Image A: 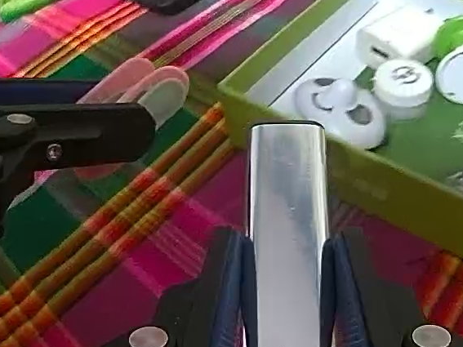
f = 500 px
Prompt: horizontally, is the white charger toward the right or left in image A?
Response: right

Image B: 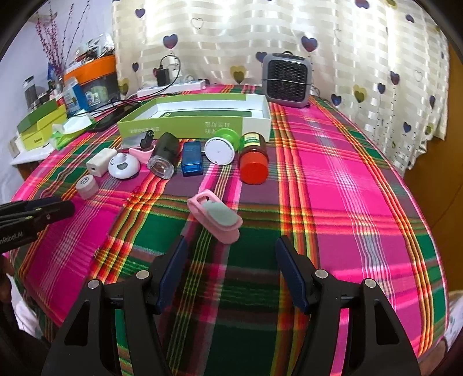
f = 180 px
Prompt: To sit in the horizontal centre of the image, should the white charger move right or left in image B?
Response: right

